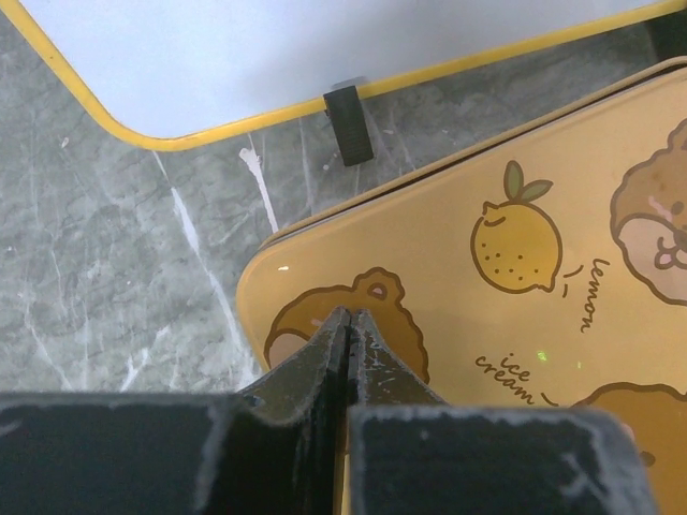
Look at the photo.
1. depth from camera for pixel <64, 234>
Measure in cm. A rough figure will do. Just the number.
23
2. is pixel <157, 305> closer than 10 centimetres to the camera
No.
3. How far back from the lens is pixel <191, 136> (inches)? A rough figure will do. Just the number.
8
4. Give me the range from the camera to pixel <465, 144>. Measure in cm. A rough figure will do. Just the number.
21
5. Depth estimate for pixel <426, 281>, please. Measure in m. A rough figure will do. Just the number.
0.15
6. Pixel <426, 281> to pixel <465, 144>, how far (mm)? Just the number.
92
